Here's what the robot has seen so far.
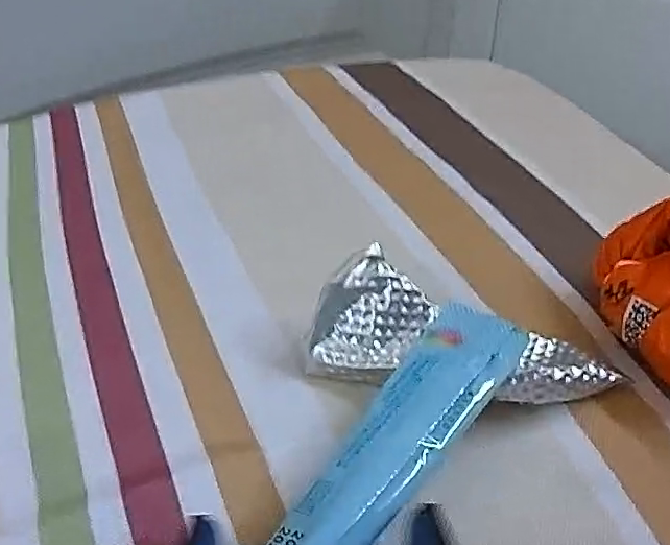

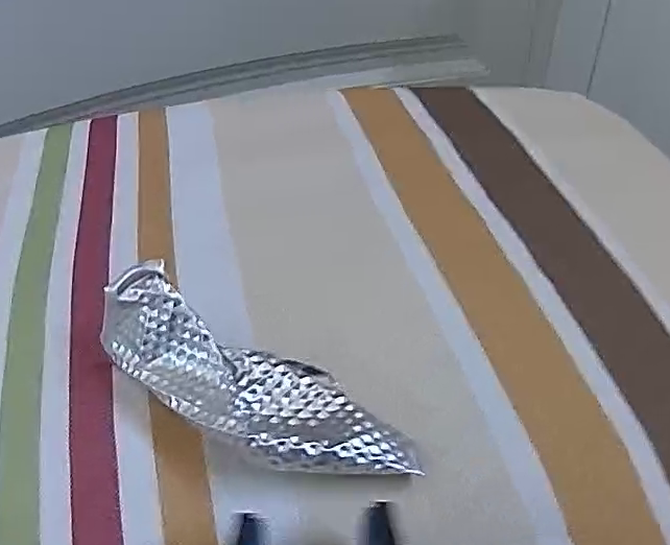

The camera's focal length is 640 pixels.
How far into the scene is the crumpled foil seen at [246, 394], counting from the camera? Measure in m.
0.136 m

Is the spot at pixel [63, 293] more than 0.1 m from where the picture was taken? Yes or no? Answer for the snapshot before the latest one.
Yes

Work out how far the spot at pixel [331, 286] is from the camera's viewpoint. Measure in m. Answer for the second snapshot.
0.184 m

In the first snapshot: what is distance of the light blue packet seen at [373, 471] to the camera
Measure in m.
0.116 m

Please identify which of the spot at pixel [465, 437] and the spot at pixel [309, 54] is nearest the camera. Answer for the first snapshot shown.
The spot at pixel [465, 437]

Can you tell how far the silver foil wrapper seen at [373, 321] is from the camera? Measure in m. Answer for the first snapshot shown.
0.150 m

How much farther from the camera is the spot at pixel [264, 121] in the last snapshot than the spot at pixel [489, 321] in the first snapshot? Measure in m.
0.108 m

